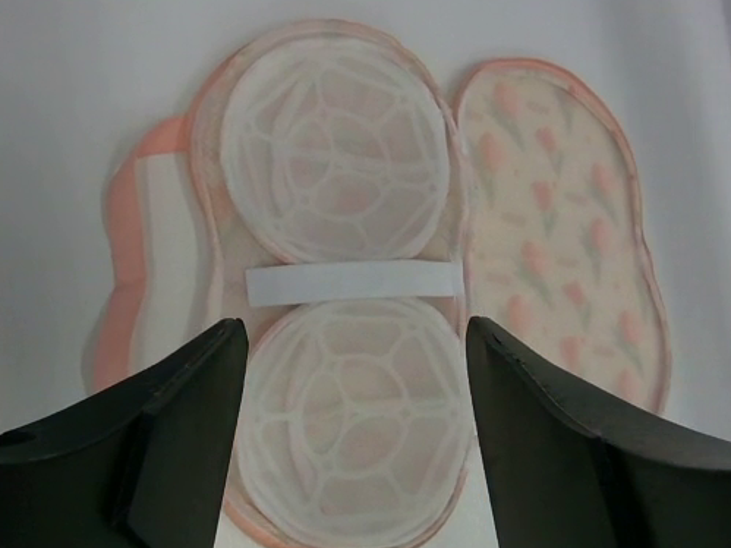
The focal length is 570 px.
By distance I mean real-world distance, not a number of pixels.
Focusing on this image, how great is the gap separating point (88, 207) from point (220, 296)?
0.08 meters

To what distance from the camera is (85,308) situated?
0.963ft

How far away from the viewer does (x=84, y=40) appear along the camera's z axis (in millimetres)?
309

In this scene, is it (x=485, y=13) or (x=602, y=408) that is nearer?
(x=602, y=408)

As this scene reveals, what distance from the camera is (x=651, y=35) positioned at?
507mm

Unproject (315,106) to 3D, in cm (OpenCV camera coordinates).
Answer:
(-3.1, -10.5, 35.4)

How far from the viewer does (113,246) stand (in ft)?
0.99

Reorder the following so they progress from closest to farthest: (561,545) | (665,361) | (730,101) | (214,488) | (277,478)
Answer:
(561,545) → (214,488) → (277,478) → (665,361) → (730,101)

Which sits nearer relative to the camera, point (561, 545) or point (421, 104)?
point (561, 545)

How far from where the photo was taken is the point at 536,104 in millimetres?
438

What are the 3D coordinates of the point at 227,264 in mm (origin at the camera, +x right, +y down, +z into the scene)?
(-77, -5, 319)

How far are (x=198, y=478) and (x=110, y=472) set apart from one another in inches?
1.57

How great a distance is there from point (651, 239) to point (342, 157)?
11.01 inches

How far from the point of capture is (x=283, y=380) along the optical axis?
321 millimetres

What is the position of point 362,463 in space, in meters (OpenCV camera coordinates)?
(-0.002, 0.112, 0.340)

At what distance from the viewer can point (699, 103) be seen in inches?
20.61

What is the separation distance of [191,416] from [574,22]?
0.48 m

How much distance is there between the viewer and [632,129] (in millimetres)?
482

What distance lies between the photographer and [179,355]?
0.378 ft

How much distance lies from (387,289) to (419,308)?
25 mm

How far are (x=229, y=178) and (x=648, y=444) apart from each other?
11.10 inches

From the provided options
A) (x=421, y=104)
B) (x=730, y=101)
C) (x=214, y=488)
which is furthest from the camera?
(x=730, y=101)

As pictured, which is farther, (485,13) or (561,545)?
(485,13)
